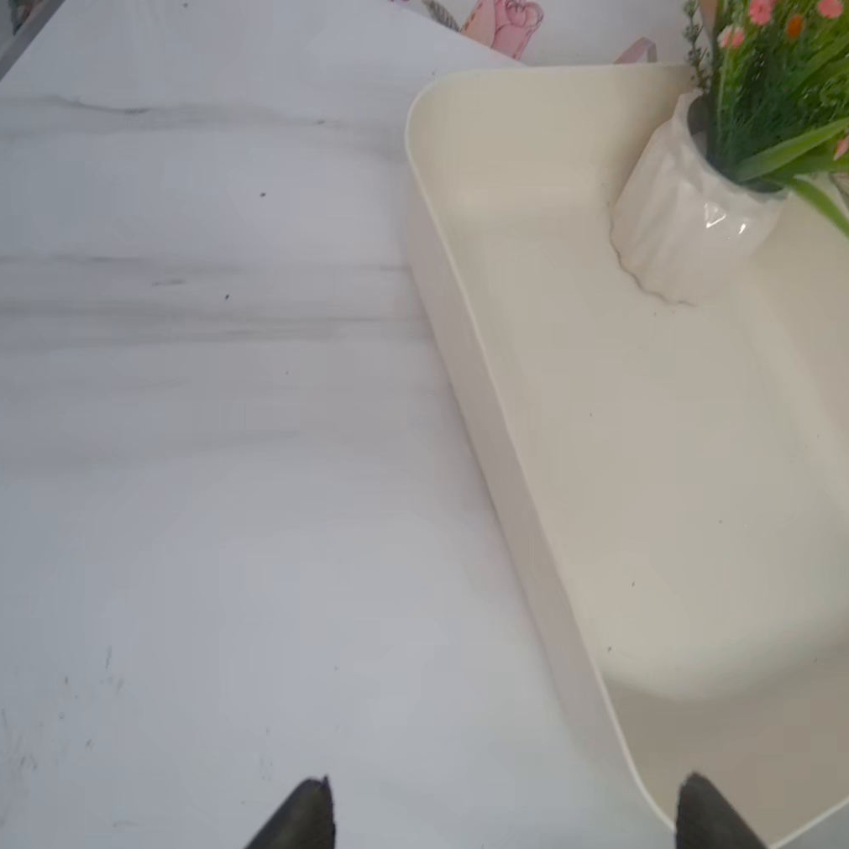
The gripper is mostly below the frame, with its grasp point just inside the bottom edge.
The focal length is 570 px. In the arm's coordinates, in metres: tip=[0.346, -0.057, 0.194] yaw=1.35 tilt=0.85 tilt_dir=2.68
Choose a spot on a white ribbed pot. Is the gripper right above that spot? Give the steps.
White ribbed pot: pixel (691, 222)
Spot straight below the gripper: (404, 745)
Gap right in the image ≈ 0.141 m
Gap up in the image ≈ 0.260 m
Image right, in the arm's axes = (cos(yaw), sin(yaw)) = (cos(1.35), sin(1.35)) = (0.219, 0.976)
Image up, in the arm's axes = (-sin(yaw), cos(yaw)) = (-0.976, 0.219)
Move = gap right × image right + gap up × image up = 0.141 × (0.219, 0.976) + 0.260 × (-0.976, 0.219) = (-0.223, 0.195) m
New position = tip + move = (0.346, -0.057) + (-0.223, 0.195) = (0.123, 0.138) m
Length of the move = √((-0.223)² + 0.195²) = 0.296 m
Lined up (within 0.02 m)? 0.296 ≥ 0.02, so no
